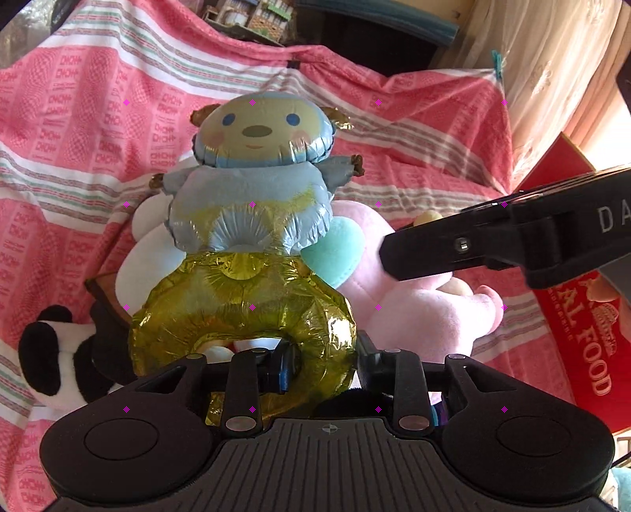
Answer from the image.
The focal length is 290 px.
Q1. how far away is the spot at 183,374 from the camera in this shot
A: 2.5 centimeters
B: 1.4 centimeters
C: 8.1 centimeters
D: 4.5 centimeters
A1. C

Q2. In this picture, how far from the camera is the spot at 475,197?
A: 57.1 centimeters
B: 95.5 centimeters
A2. A

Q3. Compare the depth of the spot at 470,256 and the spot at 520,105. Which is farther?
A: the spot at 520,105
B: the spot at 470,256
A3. A

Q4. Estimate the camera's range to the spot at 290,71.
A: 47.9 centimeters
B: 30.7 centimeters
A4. A

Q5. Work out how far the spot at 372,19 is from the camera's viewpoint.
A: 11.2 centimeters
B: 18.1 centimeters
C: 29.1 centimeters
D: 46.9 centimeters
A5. D

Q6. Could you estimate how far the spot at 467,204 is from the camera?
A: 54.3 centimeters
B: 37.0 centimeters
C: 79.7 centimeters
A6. A

